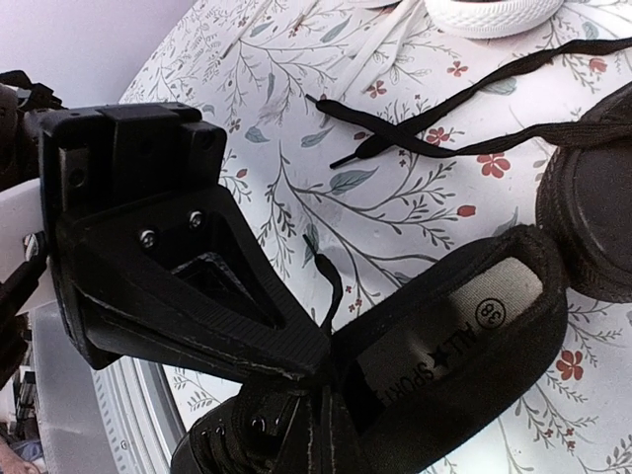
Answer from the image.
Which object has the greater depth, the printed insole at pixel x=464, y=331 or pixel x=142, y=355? printed insole at pixel x=464, y=331
